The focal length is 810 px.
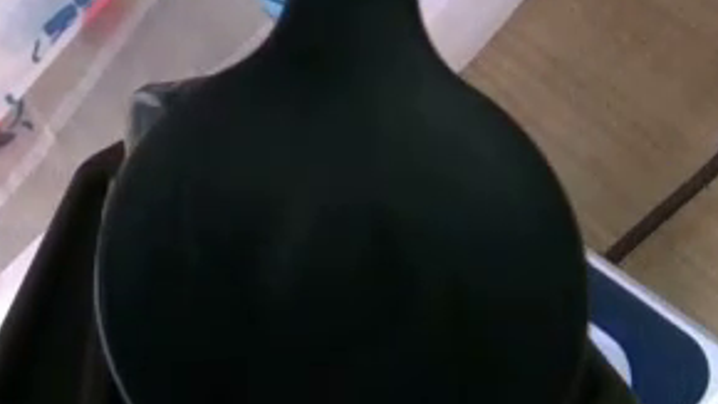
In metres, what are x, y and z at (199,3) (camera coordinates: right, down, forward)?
(-0.073, -0.091, 0.365)

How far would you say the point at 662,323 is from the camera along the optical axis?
212mm

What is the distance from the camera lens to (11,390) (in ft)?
0.26

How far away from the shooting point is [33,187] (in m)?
0.35

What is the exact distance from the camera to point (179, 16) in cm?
36.6

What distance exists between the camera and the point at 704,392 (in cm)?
20.6

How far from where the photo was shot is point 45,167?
0.35 m

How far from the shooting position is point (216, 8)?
1.188 feet

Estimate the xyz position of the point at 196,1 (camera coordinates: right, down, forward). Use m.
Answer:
(-0.074, -0.093, 0.366)

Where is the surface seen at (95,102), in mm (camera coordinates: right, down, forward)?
(-122, -47, 361)

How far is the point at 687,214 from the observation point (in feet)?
0.96

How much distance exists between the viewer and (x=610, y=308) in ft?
0.72
